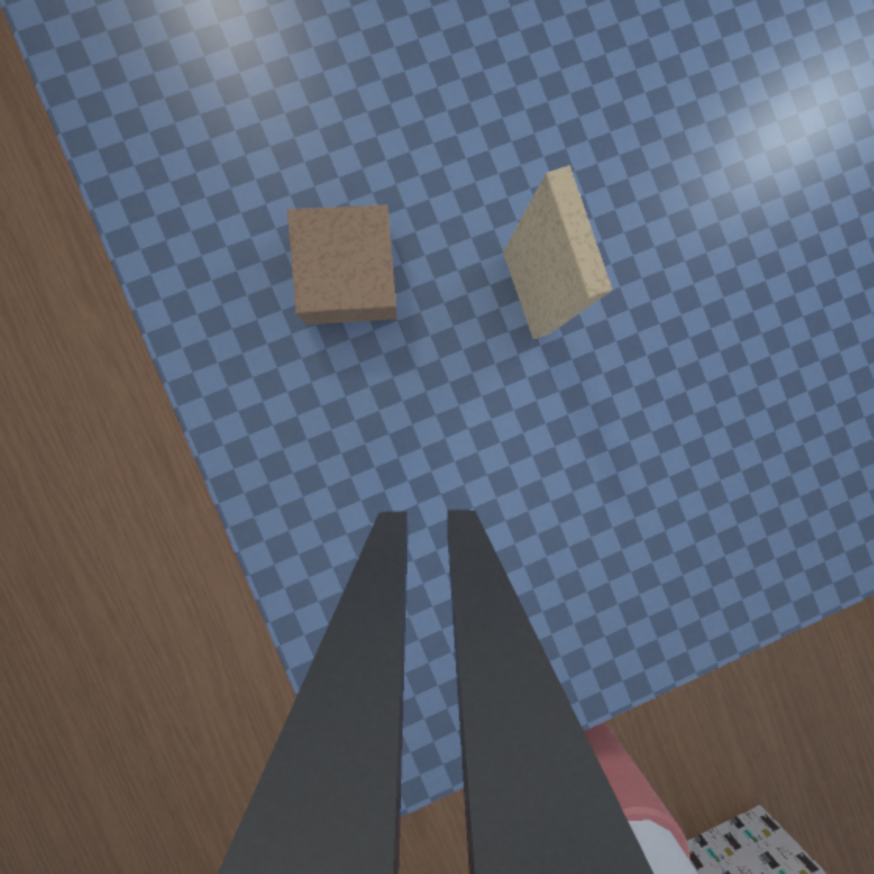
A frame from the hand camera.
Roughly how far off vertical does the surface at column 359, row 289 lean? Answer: 90 degrees
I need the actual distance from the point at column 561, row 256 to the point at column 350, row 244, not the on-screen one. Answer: 0.15 m
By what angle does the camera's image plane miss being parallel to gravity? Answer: 86 degrees
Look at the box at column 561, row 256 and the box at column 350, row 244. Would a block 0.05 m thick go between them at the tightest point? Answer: yes
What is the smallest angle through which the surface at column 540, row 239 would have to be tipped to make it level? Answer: 90 degrees
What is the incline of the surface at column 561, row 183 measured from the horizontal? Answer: 1 degree
